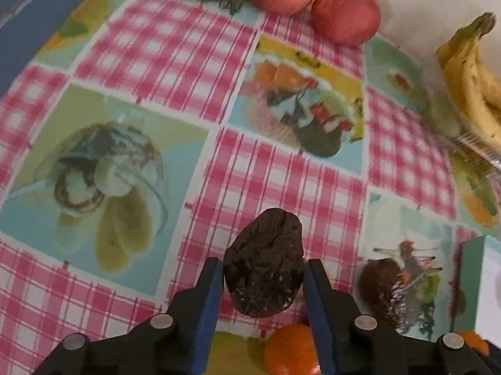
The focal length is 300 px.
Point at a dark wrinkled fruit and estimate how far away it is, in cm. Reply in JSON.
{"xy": [263, 265], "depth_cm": 11.8}
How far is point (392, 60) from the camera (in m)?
0.333
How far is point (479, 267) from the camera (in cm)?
20.8
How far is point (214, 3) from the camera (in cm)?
25.3
